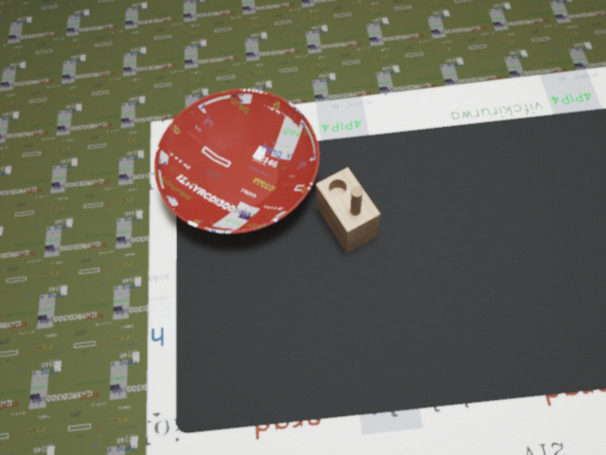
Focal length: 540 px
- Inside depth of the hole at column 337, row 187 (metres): 0.019
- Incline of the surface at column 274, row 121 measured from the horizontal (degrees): 40
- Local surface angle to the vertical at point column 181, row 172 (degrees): 51
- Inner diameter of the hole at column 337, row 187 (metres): 0.019
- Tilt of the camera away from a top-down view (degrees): 24
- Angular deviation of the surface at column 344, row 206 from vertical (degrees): 90
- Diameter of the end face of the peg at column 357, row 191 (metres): 0.011
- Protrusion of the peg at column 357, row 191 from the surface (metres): 0.041
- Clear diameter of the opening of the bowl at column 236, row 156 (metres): 0.172
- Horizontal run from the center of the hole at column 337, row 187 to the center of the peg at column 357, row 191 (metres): 0.031
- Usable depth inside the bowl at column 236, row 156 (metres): 0.041
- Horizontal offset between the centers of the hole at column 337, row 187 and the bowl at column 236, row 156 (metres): 0.116
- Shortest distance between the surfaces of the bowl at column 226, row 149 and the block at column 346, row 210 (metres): 0.006
